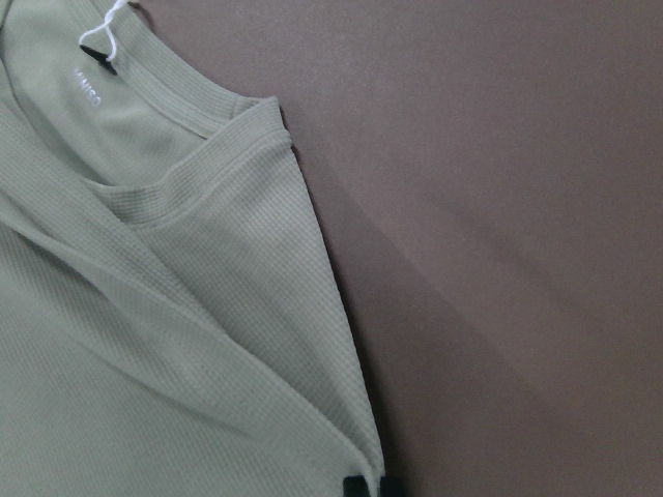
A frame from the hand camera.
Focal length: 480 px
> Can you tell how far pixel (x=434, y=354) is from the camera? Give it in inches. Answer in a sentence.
The camera sees pixel (x=434, y=354) at a depth of 7.5 inches.
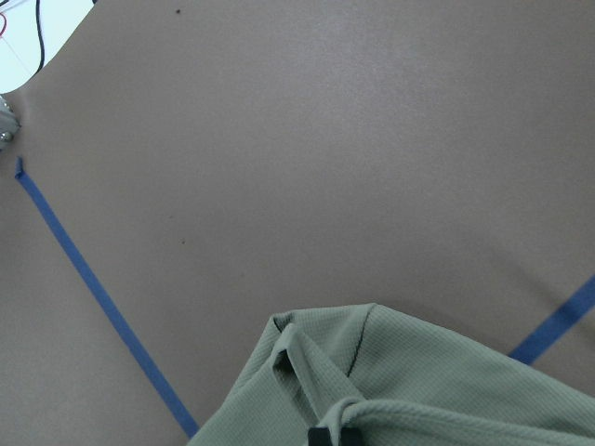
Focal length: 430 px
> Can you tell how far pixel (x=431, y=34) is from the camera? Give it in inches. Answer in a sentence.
The camera sees pixel (x=431, y=34) at a depth of 10.0 inches.
